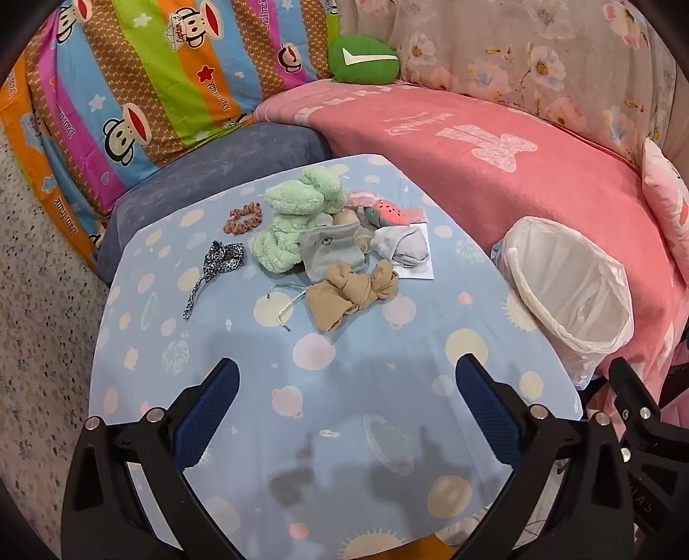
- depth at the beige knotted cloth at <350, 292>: 29 centimetres
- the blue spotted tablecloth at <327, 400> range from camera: 25 centimetres
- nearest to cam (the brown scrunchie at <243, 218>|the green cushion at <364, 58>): The brown scrunchie
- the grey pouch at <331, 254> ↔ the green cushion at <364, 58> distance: 121 centimetres
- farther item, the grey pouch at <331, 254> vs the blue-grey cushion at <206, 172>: The blue-grey cushion
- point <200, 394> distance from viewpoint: 8 centimetres
